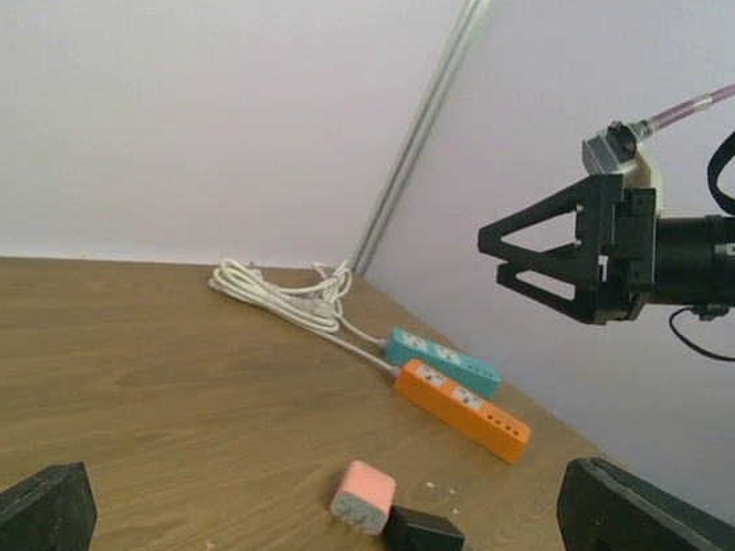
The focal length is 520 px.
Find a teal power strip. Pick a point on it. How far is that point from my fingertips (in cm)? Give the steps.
Where the fingertips would meet: pixel (325, 494), depth ≈ 9.5 cm
Teal power strip: pixel (474, 375), depth ≈ 68.4 cm
Forward = object depth − fingertip depth = 68.4 − 9.5 = 58.9 cm
Right of the fingertips ≈ 20.1 cm
Down from the fingertips ≈ 5.3 cm
Straight-line distance = √(forward² + right² + down²) = √(58.9² + 20.1² + 5.3²) = 62.5 cm
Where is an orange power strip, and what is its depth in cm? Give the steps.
Pixel: (421, 385)
Opposite edges: (401, 371), (523, 448)
Size in pixels = √((523 − 401)² + (448 − 371)²) = 144 px
Physical size ≈ 15.5 cm
Distance from the camera = focal length × physical size / size in pixels = 520 × 15.5 / 144 = 56.0 cm
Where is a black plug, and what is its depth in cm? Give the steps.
Pixel: (418, 537)
Opposite edges: (384, 527), (463, 549)
Size in pixels = √((463 − 384)² + (549 − 527)²) = 82 px
Physical size ≈ 5.9 cm
Distance from the camera = focal length × physical size / size in pixels = 520 × 5.9 / 82 = 37.4 cm
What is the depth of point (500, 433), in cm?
56.8
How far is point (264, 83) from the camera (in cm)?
67.5
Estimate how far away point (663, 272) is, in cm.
31.3
